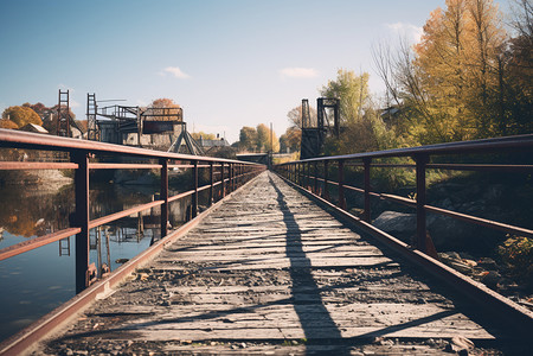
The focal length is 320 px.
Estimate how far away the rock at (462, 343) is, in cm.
165.6
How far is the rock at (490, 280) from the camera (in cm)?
375.8
